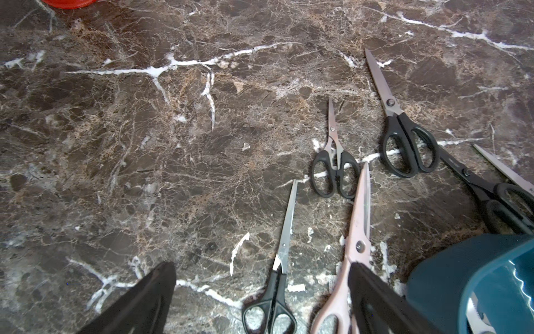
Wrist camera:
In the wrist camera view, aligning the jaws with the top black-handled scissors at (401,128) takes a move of 17.4 centimeters right and 2.3 centimeters up.
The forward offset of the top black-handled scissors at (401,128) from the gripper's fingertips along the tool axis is 16.5 centimeters.
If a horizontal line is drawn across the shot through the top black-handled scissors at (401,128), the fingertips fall below it.
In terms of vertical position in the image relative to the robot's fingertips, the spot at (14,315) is further down.
